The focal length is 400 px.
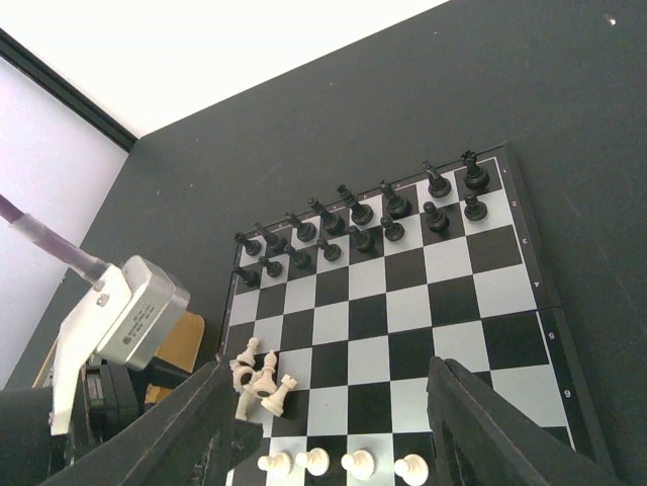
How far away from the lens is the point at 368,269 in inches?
12.36

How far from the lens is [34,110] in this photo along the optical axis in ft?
2.443

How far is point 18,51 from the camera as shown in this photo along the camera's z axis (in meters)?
0.712

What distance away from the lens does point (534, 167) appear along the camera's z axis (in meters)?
0.299

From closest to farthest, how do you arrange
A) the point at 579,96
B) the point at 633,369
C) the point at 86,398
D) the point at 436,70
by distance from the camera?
the point at 86,398 → the point at 633,369 → the point at 579,96 → the point at 436,70

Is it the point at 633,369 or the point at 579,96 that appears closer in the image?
the point at 633,369

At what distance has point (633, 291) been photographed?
0.740ft

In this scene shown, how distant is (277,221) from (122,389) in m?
0.243

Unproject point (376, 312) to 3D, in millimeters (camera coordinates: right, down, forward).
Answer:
(42, 50, 291)

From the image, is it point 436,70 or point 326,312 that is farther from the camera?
point 436,70

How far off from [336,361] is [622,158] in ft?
0.797

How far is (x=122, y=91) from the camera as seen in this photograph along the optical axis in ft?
2.532

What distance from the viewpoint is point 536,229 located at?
0.262 meters

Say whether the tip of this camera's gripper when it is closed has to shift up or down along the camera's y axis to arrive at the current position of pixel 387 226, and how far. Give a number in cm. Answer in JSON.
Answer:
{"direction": "up", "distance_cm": 4.7}

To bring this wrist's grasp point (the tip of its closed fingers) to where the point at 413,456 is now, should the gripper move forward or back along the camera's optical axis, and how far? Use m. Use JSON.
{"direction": "forward", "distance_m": 0.130}

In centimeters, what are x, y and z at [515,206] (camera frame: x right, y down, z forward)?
(13.7, -2.7, 27.5)

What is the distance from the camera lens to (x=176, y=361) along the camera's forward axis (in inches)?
14.70

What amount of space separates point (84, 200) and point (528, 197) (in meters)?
0.821

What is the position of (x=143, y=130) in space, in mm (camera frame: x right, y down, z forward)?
(-391, -252, 871)

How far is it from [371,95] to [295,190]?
143 mm

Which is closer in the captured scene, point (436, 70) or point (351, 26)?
point (436, 70)

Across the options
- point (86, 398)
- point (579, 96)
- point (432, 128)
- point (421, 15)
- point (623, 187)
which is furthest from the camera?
point (421, 15)

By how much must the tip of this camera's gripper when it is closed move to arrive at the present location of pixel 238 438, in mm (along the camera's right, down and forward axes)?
(-48, 74, 121)

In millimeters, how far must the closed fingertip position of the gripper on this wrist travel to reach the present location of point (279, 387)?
212

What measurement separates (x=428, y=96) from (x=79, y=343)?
373 millimetres

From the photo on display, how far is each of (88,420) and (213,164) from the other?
464mm

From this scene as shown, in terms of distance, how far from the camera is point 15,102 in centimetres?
72.0
